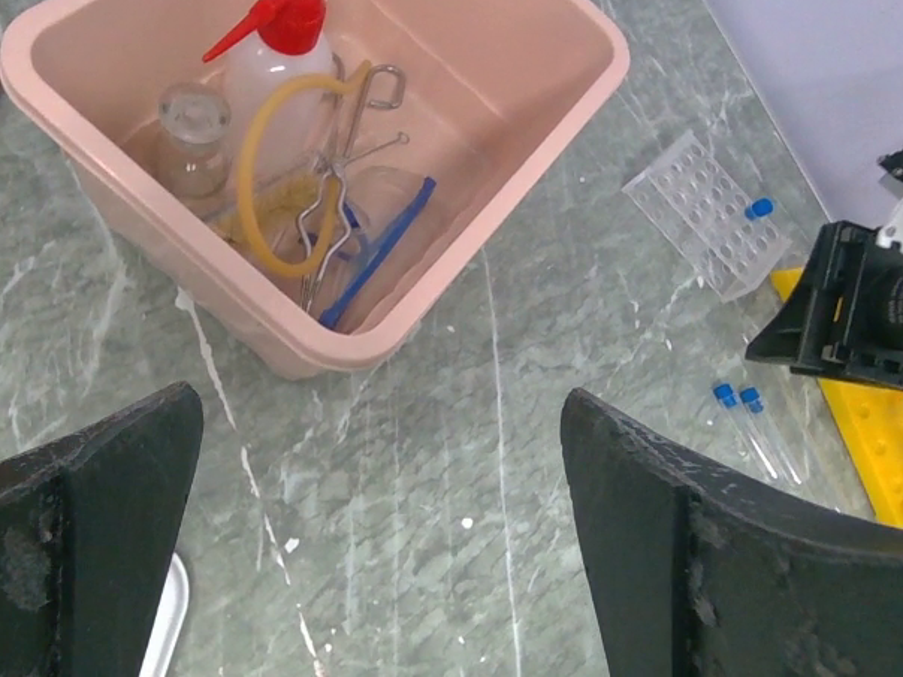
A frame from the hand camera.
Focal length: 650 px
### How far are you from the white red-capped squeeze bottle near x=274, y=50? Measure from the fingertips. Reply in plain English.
The white red-capped squeeze bottle near x=274, y=50 is 10.4 in away.

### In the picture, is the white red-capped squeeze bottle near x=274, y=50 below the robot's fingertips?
No.

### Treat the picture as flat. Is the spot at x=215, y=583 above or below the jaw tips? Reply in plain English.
The spot at x=215, y=583 appears below the jaw tips in the picture.

